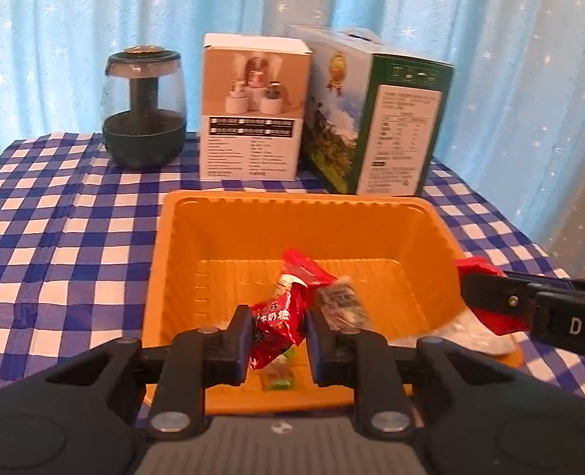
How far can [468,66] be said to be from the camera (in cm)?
68.9

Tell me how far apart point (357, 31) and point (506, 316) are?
46.8 cm

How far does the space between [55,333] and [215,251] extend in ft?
0.57

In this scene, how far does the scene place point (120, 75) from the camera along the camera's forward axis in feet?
1.38

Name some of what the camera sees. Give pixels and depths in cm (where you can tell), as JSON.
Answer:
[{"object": "red snack packet", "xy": [279, 325], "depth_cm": 14.4}, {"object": "white product box", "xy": [252, 109], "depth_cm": 45.2}, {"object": "green carton", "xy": [379, 121], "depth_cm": 41.6}, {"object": "white wrapper", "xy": [477, 333]}, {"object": "orange plastic tray", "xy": [291, 217], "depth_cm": 36.3}, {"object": "dark glass humidifier", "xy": [144, 106]}]

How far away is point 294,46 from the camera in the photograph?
0.44 metres

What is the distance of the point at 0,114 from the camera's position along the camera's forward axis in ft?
2.33

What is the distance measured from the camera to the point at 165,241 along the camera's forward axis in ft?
0.94

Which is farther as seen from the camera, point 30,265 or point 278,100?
point 278,100

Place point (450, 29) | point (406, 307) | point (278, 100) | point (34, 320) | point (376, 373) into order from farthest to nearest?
point (450, 29) → point (278, 100) → point (406, 307) → point (34, 320) → point (376, 373)

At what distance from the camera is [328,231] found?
378 millimetres

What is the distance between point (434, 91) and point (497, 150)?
503 millimetres

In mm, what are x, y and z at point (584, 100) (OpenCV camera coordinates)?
(758, -342, 701)

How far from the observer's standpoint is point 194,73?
0.72 m

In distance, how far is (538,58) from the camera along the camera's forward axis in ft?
2.12

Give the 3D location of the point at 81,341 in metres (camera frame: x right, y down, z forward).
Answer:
(-0.176, 0.088, 0.270)

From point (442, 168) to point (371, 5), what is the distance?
343 mm

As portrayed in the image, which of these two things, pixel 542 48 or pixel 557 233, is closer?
pixel 542 48
